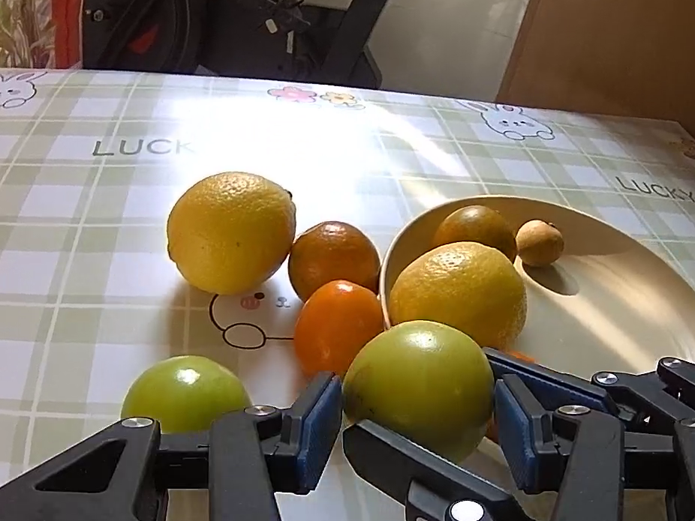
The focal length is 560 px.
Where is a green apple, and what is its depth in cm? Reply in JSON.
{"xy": [182, 390], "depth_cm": 16.1}
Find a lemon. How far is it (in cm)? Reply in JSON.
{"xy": [232, 229], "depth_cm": 22.0}
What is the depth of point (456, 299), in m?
0.210
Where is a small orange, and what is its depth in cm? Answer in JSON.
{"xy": [341, 316], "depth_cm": 21.2}
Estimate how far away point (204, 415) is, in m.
0.163
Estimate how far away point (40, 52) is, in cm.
79.6
